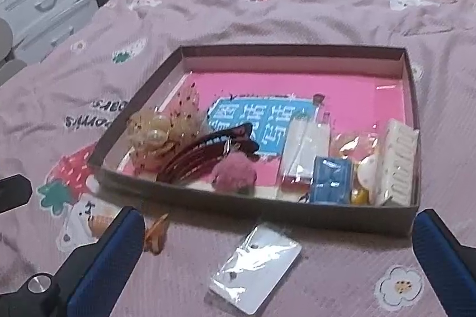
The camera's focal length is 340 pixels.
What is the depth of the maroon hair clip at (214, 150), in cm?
31.9
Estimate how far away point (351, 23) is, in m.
0.494
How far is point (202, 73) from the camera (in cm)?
46.6
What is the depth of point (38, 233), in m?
0.271
